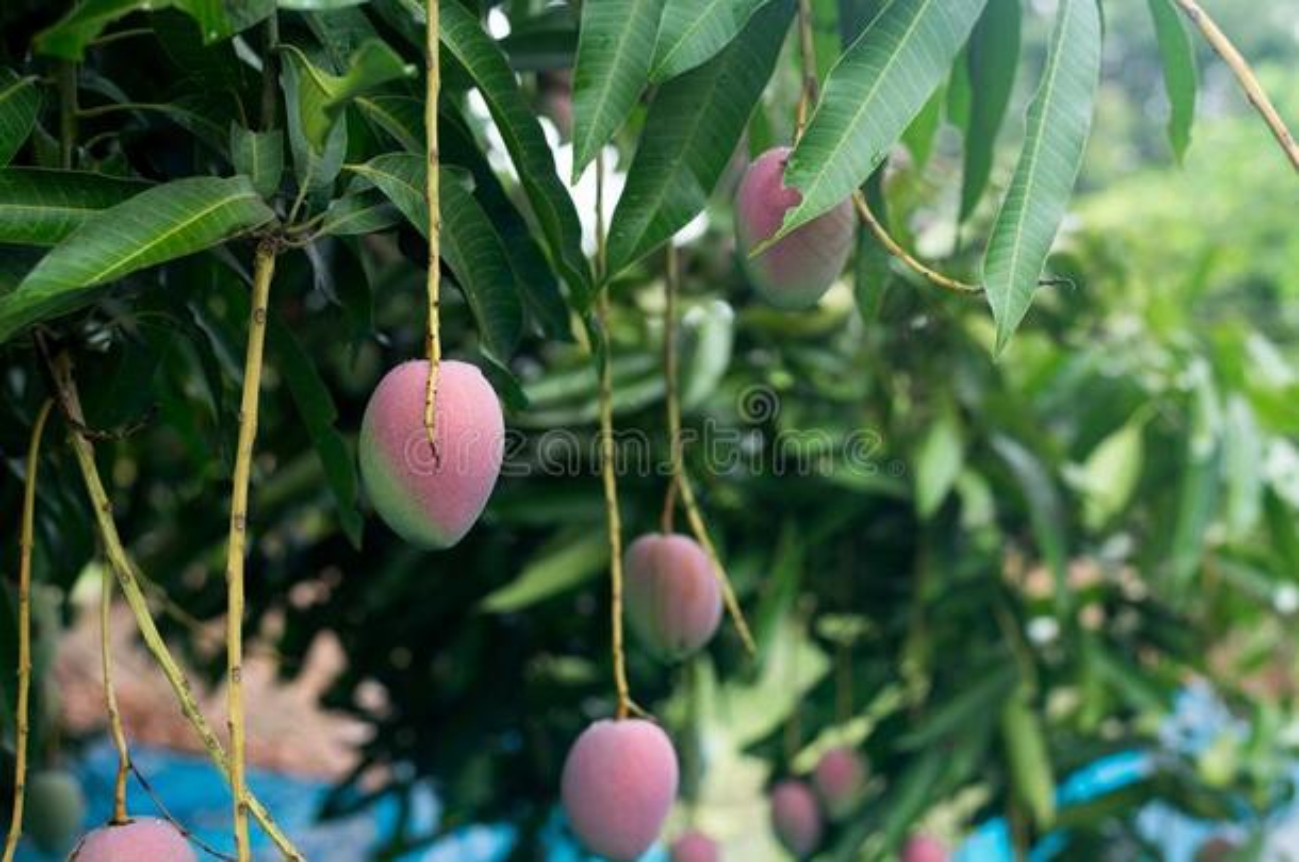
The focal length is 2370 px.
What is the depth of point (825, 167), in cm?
132.0
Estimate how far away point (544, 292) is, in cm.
155.8
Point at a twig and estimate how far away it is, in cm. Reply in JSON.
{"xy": [610, 456], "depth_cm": 151.1}
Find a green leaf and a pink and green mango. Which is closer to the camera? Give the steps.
Green leaf: at (318, 424), depth ≈ 157.2 cm
Pink and green mango: at (426, 471), depth ≈ 131.2 cm
Compare the depths: 131.2 < 157.2
Closer to the camera: pink and green mango
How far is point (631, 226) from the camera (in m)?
1.424
